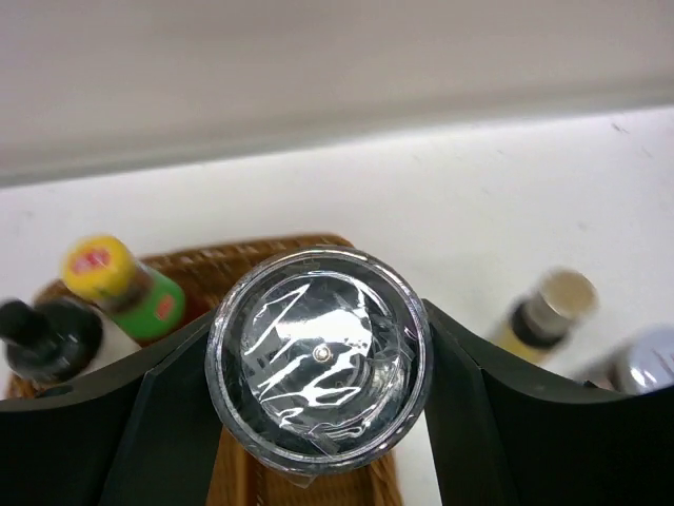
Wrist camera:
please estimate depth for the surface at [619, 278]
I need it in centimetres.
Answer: 37.2 centimetres.
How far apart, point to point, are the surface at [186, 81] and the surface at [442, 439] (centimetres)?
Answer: 44.0 centimetres.
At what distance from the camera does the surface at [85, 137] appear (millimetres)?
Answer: 495 millimetres.
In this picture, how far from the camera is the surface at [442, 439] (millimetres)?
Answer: 107 millimetres.
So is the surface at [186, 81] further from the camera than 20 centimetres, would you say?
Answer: Yes.
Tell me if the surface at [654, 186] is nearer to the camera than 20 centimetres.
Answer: No.
